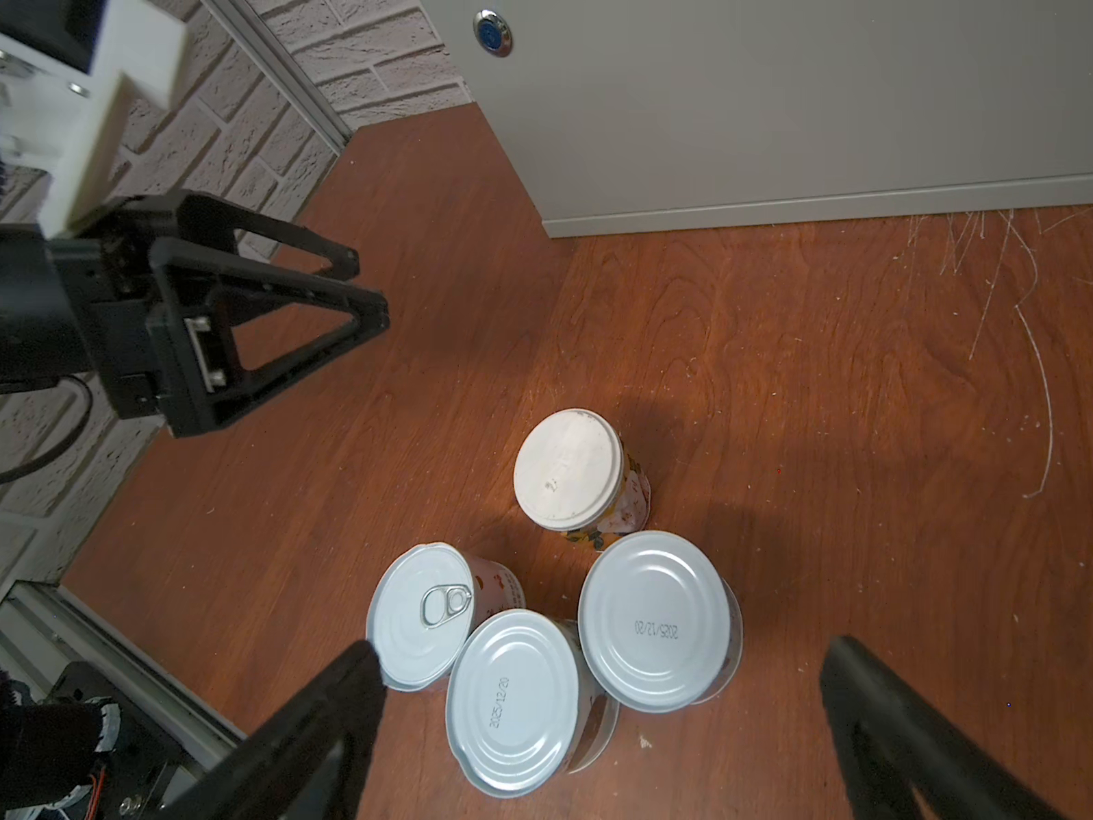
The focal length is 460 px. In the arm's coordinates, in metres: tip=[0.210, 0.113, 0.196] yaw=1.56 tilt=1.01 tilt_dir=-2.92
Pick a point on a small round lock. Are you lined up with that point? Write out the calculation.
Small round lock: pixel (492, 32)
Spot straight below the gripper: (701, 667)
Offset right in the image ≈ -0.077 m
Offset up in the image ≈ 0.338 m
Image right, in the arm's axes = (cos(yaw), sin(yaw)) = (cos(1.56), sin(1.56)) = (0.011, 1.000)
Image up, in the arm's axes = (-sin(yaw), cos(yaw)) = (-1.000, 0.011)
Move = offset right * image right + offset up * image up = -0.077 * (0.011, 1.000) + 0.338 * (-1.000, 0.011) = (-0.339, -0.073) m
Goal = tip + move = (0.210, 0.113) + (-0.339, -0.073) = (-0.129, 0.040) m
Length of the move = sqrt((-0.339)^2 + (-0.073)^2) = 0.347 m
Lined up (within 0.02 m)? 0.347 >= 0.02, so no
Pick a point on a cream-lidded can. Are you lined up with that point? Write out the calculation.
Cream-lidded can: pixel (579, 481)
Spot straight below the gripper: (701, 667)
Offset right in the image ≈ -0.055 m
Offset up in the image ≈ 0.084 m
Image right, in the arm's axes = (cos(yaw), sin(yaw)) = (cos(1.56), sin(1.56)) = (0.011, 1.000)
Image up, in the arm's axes = (-sin(yaw), cos(yaw)) = (-1.000, 0.011)
Move = offset right * image right + offset up * image up = -0.055 * (0.011, 1.000) + 0.084 * (-1.000, 0.011) = (-0.085, -0.054) m
Goal = tip + move = (0.210, 0.113) + (-0.085, -0.054) = (0.125, 0.059) m
Length of the move = sqrt((-0.085)^2 + (-0.054)^2) = 0.101 m
Lined up (within 0.02 m)? 0.101 >= 0.02, so no
